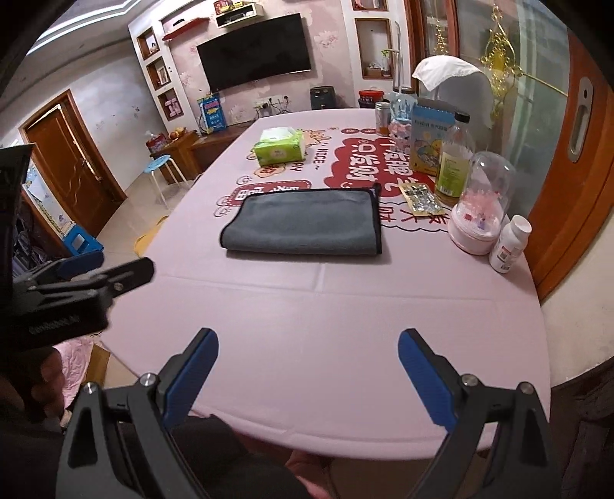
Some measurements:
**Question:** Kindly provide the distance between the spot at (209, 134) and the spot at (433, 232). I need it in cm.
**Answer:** 271.8 centimeters

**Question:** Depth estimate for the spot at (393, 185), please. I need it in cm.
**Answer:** 50.2 centimeters

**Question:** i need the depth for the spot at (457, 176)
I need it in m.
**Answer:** 0.376 meters

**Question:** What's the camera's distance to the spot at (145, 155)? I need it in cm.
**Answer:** 291.4 centimeters

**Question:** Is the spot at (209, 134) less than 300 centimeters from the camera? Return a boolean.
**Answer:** true

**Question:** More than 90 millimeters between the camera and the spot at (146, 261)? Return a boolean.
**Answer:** true

